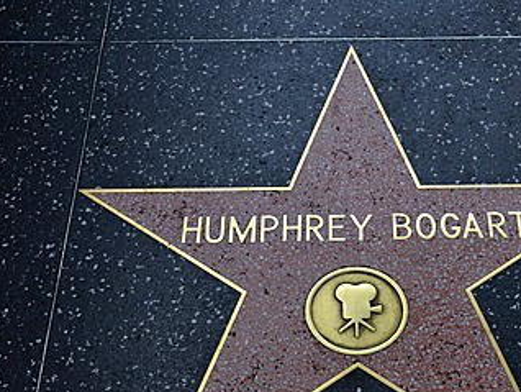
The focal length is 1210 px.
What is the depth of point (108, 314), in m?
1.895
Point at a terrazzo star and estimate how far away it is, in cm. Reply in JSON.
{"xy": [369, 276], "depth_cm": 190.9}
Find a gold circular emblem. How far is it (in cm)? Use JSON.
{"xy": [356, 310], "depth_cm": 188.1}
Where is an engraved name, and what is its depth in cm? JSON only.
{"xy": [354, 228], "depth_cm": 195.7}
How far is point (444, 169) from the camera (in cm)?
201.7
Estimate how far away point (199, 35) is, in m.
2.169
